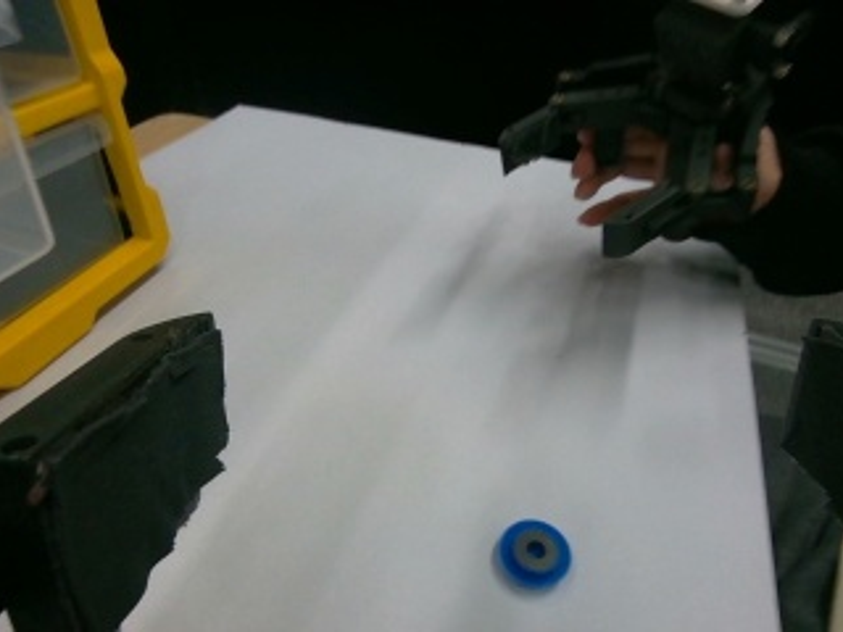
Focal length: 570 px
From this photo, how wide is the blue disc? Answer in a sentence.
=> Side to side, the width of the blue disc is about 2.8cm.
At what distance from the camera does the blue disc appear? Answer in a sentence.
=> The picture puts the blue disc at a depth of 23.3cm.
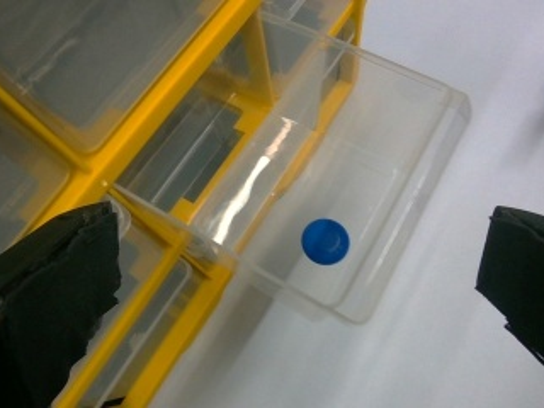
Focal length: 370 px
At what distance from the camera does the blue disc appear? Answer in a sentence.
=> The picture puts the blue disc at a depth of 22.2cm.
